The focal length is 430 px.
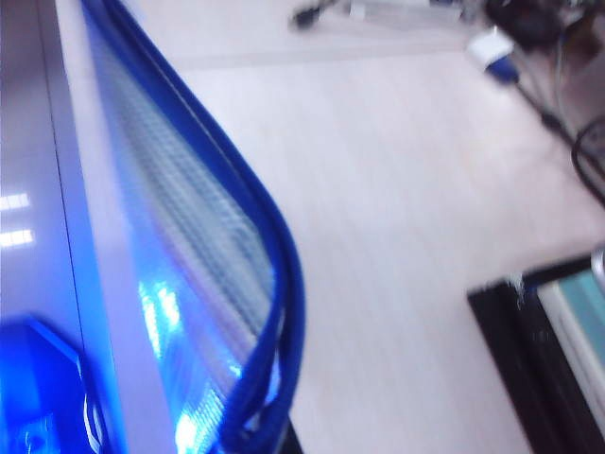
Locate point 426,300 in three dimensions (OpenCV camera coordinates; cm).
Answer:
(11.5, 7.2, 41.5)

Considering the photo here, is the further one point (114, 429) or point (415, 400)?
point (415, 400)

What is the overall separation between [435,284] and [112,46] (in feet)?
1.359

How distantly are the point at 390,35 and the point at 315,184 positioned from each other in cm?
26.2

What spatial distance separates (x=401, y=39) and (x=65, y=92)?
1.327 feet

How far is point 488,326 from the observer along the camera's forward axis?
407 millimetres

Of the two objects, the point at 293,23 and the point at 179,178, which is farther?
the point at 293,23

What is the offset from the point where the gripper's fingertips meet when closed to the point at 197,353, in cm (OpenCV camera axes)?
(-8.0, 6.5, 24.9)

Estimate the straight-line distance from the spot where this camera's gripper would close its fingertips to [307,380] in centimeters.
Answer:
27.8

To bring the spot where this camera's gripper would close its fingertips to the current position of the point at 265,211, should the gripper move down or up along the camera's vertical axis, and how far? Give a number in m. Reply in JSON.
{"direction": "up", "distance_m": 0.051}

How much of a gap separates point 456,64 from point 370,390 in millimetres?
431

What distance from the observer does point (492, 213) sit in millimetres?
479

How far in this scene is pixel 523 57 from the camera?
602mm

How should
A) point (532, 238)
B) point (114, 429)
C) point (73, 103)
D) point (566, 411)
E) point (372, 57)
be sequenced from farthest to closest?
point (372, 57), point (532, 238), point (73, 103), point (566, 411), point (114, 429)

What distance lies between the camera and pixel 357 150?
0.472 metres

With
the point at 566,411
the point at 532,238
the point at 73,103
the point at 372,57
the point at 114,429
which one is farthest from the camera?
the point at 372,57

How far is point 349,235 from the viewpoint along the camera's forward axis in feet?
1.394

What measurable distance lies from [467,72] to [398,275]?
1.039 ft

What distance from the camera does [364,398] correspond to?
1.192ft

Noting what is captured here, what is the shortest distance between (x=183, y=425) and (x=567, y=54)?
2.206 ft

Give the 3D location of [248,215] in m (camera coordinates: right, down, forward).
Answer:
(-0.057, -0.010, 0.405)

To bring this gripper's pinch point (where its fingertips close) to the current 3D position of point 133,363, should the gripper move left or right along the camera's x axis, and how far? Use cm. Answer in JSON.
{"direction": "left", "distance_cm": 12.5}

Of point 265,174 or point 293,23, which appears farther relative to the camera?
point 293,23

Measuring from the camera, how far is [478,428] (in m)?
0.376

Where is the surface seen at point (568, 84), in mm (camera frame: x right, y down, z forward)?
(347, -188, 575)

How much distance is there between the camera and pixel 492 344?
1.325ft

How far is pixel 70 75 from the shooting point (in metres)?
0.431
